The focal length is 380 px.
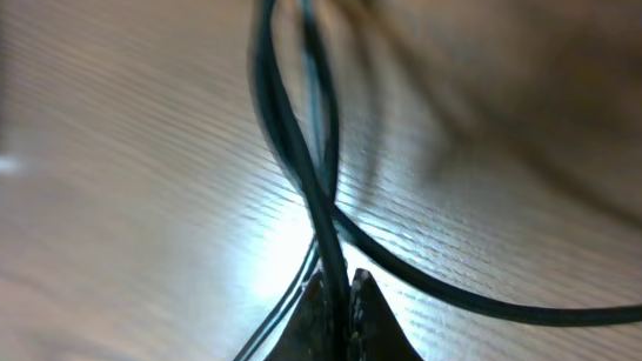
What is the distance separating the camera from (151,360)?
202 mm

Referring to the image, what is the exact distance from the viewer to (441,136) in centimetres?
13.0

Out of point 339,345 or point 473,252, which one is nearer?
point 339,345

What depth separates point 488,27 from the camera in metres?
0.12

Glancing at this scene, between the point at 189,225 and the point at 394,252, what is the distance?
9.3 centimetres

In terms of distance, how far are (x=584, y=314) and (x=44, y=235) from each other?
0.834 ft

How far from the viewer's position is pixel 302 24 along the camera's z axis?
139 mm

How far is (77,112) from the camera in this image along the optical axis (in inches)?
7.27

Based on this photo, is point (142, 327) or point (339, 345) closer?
point (339, 345)

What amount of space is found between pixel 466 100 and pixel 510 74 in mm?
16

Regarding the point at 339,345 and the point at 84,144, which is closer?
the point at 339,345

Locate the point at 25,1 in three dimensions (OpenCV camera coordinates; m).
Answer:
(-0.140, -0.085, 0.182)

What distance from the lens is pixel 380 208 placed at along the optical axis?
0.14 meters

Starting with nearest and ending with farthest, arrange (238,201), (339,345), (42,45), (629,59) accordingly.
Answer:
(339,345) < (629,59) < (238,201) < (42,45)

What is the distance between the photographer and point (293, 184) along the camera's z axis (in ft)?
0.50

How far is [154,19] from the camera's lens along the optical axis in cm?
16.0

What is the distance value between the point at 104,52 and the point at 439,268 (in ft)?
0.56

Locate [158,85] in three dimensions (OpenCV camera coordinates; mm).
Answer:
(-70, -41, 166)

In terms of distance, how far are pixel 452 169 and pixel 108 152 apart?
0.510 feet

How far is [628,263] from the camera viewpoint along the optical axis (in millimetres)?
119

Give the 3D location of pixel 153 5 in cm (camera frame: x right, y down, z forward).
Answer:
(-7.0, -7.3, 15.9)

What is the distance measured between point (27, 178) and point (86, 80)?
7.0cm

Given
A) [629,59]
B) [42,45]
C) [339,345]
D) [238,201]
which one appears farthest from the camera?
[42,45]
